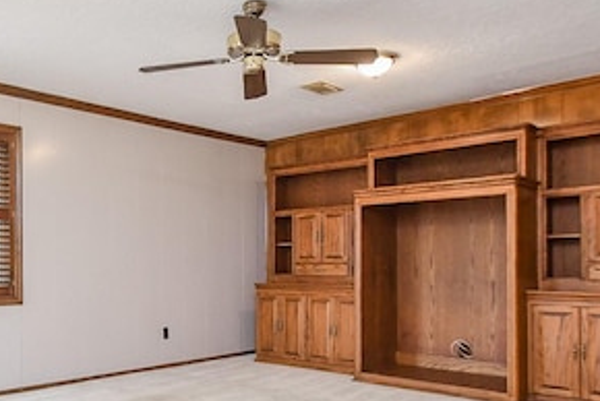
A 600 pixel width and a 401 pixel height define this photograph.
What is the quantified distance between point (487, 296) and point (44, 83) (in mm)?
4579

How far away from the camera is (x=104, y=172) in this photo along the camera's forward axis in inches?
233

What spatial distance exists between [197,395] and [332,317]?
1.94 meters

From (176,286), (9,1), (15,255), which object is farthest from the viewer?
(176,286)

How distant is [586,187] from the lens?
18.5ft

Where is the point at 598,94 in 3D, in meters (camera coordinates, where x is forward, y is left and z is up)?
(5.74, -2.40, 0.84)

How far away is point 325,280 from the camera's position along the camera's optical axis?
6925mm

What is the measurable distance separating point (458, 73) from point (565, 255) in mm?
1909

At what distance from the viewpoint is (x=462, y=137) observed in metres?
6.02

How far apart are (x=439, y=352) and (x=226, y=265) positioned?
2547mm

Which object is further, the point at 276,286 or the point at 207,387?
the point at 276,286

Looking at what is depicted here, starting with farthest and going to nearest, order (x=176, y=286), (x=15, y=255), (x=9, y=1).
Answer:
(x=176, y=286) > (x=15, y=255) > (x=9, y=1)

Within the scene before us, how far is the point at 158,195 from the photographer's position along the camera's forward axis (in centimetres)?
650

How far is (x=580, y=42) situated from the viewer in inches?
192

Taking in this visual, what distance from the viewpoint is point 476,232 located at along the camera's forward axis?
252 inches

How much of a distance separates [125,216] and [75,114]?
3.66ft

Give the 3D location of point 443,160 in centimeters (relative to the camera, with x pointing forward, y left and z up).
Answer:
(668, -139, 37)

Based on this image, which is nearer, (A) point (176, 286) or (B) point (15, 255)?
(B) point (15, 255)

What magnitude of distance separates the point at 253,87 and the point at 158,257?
3027 millimetres

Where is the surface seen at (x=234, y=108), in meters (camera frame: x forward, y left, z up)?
(6.26, 0.69, 0.90)

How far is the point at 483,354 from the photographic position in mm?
6237

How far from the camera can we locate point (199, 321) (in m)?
6.88
